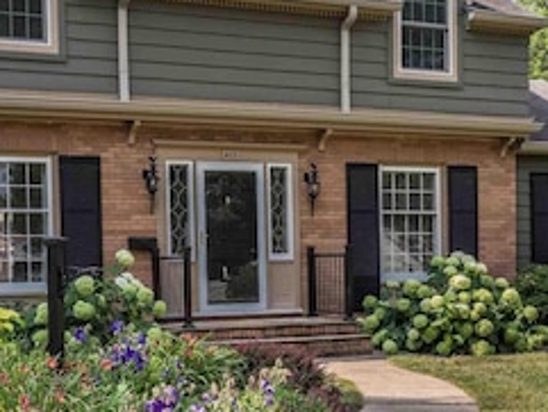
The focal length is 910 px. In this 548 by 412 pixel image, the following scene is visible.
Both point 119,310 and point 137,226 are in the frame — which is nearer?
point 119,310

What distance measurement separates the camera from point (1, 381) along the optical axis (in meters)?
4.86

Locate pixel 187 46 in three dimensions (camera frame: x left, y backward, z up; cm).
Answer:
(106, -1126, 190)

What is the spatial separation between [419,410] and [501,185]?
22.1 feet

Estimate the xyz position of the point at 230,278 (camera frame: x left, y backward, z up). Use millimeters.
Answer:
(552, -11462, -925)

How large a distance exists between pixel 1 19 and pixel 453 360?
6301 mm

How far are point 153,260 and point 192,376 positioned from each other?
492 cm

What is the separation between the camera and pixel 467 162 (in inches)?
502

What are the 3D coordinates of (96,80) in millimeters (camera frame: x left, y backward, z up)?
(2077, -10716, 1443)

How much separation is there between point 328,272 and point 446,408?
16.1ft

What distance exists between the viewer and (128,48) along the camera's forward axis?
1092cm

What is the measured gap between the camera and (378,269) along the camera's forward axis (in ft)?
39.5

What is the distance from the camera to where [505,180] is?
42.9ft

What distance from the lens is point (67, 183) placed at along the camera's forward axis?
10384 mm

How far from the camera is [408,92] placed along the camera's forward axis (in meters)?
12.5

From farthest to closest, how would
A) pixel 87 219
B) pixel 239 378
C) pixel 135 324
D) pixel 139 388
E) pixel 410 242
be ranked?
pixel 410 242 → pixel 87 219 → pixel 135 324 → pixel 239 378 → pixel 139 388

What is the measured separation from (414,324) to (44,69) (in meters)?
5.21

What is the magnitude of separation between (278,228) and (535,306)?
11.3 feet

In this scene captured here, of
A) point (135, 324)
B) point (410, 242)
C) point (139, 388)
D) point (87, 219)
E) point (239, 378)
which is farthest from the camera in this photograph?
point (410, 242)

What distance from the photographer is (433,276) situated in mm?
11427

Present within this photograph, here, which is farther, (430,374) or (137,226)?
(137,226)

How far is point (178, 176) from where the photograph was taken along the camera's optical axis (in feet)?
36.7

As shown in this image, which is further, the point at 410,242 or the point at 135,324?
the point at 410,242
